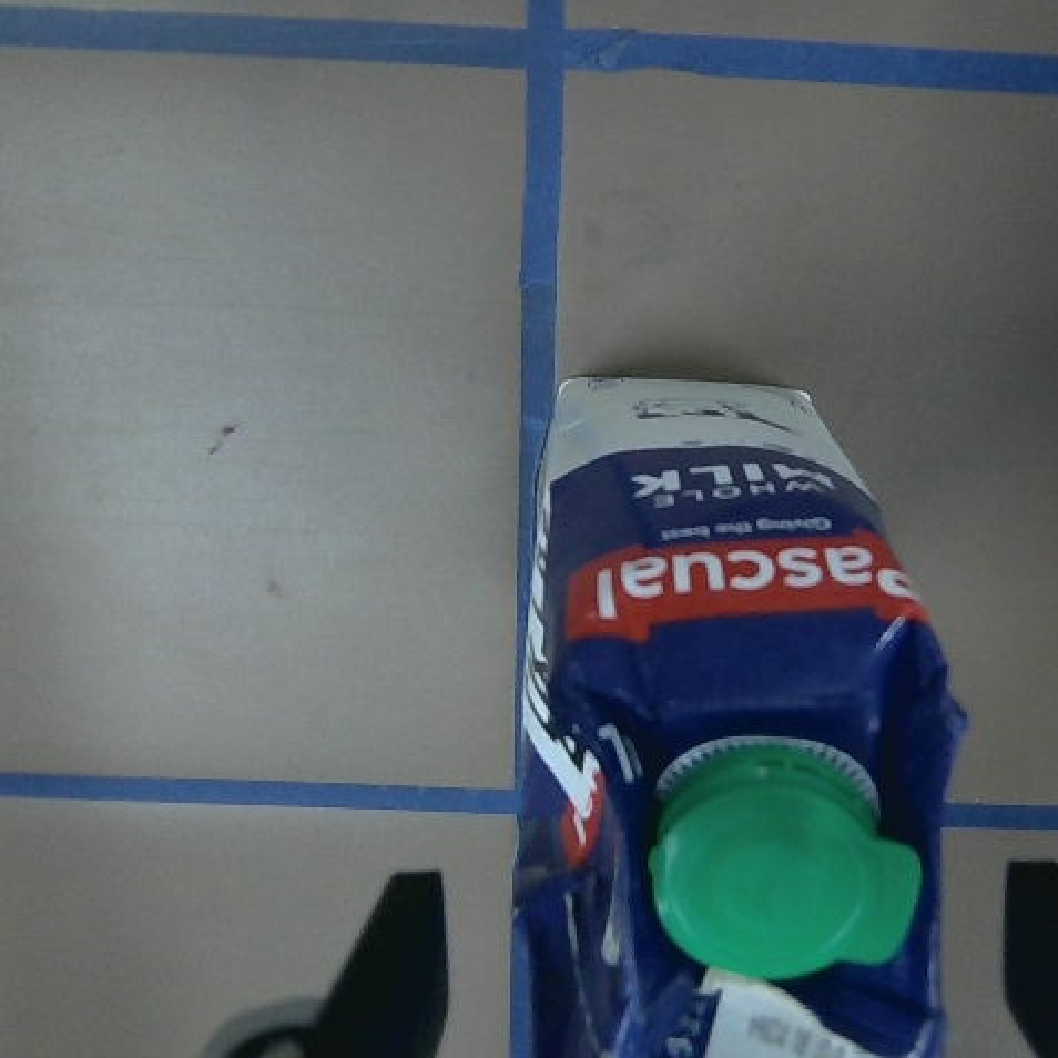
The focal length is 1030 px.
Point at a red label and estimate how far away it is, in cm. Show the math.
Position in the image: (635, 591)
Edge pixels: (568, 598), (904, 574)
Size in the image = √((904 − 568)² + (598 − 574)²) = 337 px
Real size ≈ 5.0 cm
Depth = focal length × real size / size in the image = 1030 × 5.0 / 337 = 15.3 cm
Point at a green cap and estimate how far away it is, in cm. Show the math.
Position in the image: (779, 886)
Edge pixels: (650, 859), (917, 859)
Size in the image = 917 − 650 = 267 px
Real size ≈ 3.5 cm
Depth = focal length × real size / size in the image = 1030 × 3.5 / 267 = 13.5 cm
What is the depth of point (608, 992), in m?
0.143
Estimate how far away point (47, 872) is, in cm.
36.5
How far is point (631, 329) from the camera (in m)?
0.301
